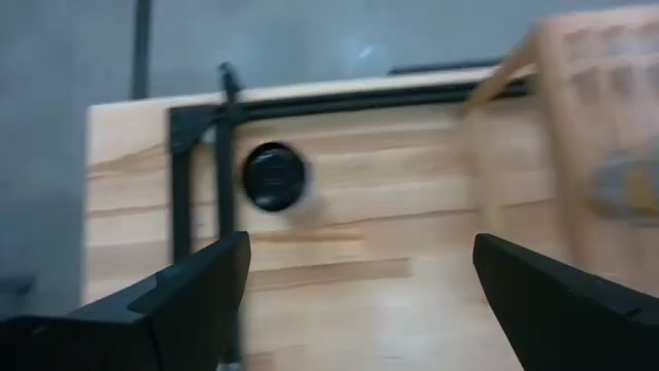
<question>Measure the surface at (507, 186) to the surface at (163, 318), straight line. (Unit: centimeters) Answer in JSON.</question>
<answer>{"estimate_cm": 41.5}</answer>
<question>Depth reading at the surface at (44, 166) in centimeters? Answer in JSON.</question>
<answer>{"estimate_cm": 128.4}</answer>
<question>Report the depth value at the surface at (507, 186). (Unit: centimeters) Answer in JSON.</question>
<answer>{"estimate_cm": 39.8}</answer>
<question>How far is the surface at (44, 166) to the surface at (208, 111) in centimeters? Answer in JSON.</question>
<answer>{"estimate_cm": 131.5}</answer>
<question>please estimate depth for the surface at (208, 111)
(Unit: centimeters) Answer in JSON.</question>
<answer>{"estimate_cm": 39.7}</answer>
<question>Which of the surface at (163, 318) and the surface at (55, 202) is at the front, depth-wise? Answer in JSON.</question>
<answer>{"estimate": "surface at (163, 318)"}</answer>
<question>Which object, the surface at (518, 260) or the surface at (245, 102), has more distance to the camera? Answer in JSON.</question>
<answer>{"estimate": "surface at (245, 102)"}</answer>
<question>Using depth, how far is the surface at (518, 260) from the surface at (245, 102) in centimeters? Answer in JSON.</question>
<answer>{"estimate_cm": 37.9}</answer>
